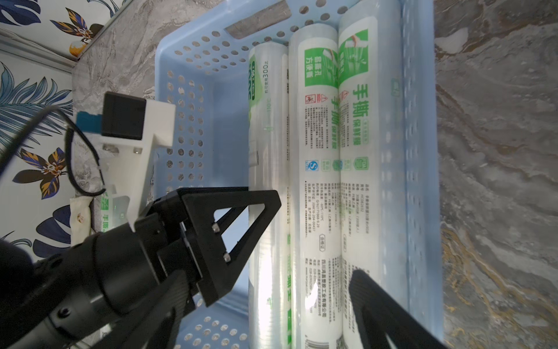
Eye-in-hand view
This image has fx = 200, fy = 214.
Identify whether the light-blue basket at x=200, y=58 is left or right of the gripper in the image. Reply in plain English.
The lateral correction needed for the light-blue basket at x=200, y=58 is to the left.
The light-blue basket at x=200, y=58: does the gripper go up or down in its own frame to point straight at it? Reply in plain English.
In the tool frame, the vertical direction toward the light-blue basket at x=200, y=58 is up.
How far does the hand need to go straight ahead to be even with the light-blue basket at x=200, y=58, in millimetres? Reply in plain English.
The along-axis distance from the fingertips to the light-blue basket at x=200, y=58 works out to 216 mm.
